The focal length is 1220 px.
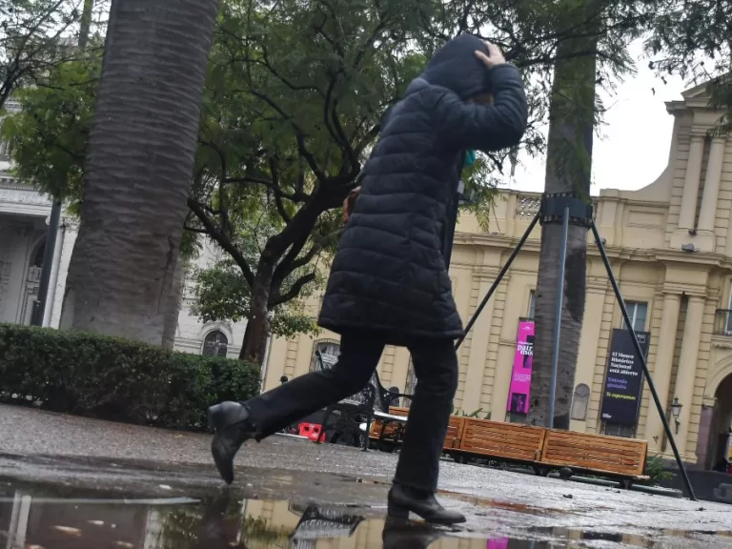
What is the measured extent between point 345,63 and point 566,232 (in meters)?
4.67

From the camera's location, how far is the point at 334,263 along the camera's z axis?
14.9 ft

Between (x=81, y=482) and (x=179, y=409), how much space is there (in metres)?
5.25

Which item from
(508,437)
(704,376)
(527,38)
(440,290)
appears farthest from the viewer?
(704,376)

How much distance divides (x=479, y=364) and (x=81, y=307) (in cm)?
3985

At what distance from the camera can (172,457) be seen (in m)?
6.22

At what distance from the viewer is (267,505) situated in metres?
4.40

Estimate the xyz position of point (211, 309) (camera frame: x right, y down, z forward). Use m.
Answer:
(-4.20, 0.94, 33.25)

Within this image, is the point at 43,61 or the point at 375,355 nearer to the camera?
the point at 375,355

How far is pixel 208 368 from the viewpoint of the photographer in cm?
973

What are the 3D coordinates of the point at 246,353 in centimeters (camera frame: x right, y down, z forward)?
(-181, 119, 1858)

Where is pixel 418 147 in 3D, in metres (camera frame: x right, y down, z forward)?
(0.19, -0.47, 4.48)

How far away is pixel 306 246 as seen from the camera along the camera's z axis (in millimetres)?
34290

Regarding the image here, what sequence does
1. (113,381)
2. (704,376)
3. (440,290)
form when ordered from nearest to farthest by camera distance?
1. (440,290)
2. (113,381)
3. (704,376)

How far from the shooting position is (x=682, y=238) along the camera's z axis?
1819 inches

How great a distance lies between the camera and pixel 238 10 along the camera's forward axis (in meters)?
16.0

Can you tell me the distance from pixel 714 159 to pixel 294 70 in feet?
115

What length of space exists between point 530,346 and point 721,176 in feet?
32.5

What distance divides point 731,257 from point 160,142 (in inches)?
1530

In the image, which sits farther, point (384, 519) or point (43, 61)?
point (43, 61)

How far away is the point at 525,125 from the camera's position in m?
4.56

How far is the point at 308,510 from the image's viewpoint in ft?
14.7
